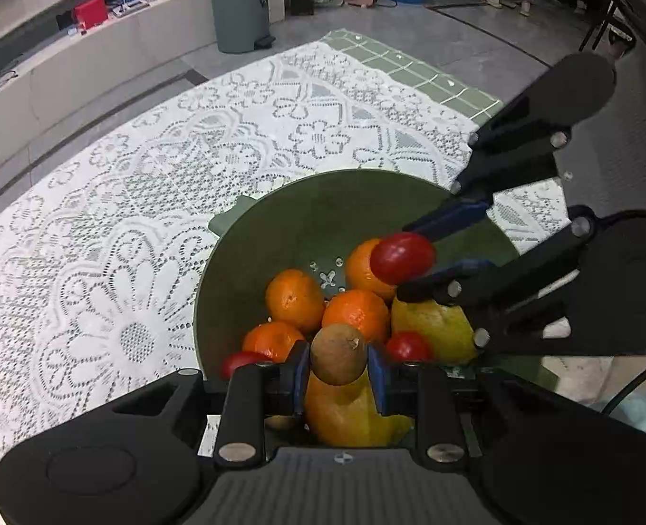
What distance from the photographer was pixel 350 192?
0.796 feet

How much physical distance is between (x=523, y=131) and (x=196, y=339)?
18.5cm

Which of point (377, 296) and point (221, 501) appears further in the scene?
point (377, 296)

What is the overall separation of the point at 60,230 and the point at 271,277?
267 mm

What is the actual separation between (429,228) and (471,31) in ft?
6.999

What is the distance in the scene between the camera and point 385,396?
4.05 inches

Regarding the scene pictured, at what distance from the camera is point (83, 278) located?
0.279 meters

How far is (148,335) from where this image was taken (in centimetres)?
25.4

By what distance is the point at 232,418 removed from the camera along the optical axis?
7.5cm

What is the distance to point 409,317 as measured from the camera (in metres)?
0.213

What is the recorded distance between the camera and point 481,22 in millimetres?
1760

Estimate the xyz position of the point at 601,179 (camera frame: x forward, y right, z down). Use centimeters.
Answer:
(9.1, 9.5, -2.9)

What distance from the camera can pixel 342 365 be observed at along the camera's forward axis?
0.473 ft

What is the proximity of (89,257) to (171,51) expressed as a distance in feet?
4.821

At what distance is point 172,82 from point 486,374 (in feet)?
5.027

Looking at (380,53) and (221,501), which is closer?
(221,501)

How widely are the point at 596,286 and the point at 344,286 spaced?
0.671 ft

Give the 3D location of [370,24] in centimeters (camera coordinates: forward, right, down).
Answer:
(155.4, 23.1, -125.6)

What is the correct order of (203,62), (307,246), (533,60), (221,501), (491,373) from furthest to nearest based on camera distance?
(533,60) > (203,62) > (307,246) > (491,373) > (221,501)

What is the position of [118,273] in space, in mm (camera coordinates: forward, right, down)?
(285, -186, 9)

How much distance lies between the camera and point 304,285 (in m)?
0.236

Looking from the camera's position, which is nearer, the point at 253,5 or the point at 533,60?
the point at 253,5

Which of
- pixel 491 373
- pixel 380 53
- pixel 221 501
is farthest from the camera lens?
pixel 380 53
